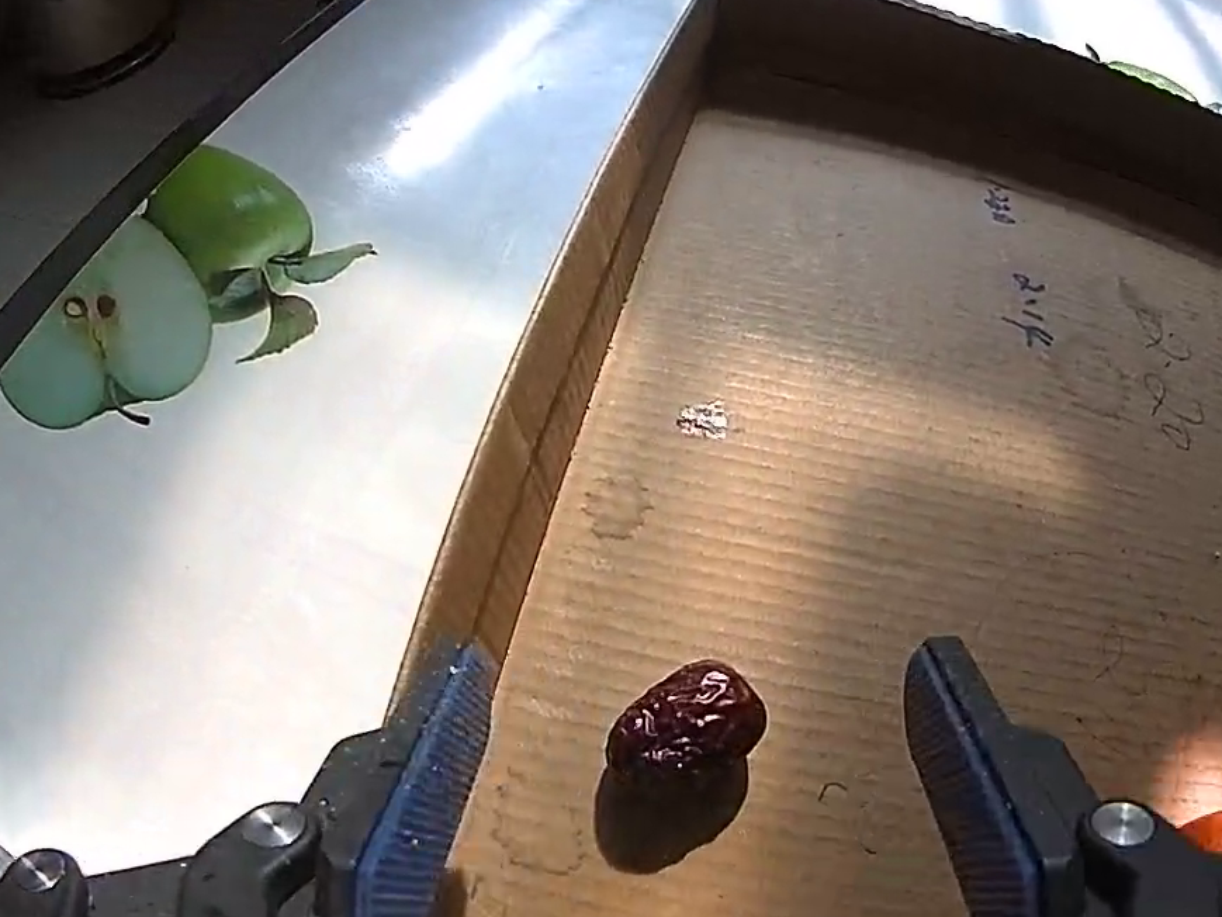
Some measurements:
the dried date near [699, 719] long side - 26mm
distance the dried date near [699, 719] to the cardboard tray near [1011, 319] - 141mm
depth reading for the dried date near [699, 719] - 135mm
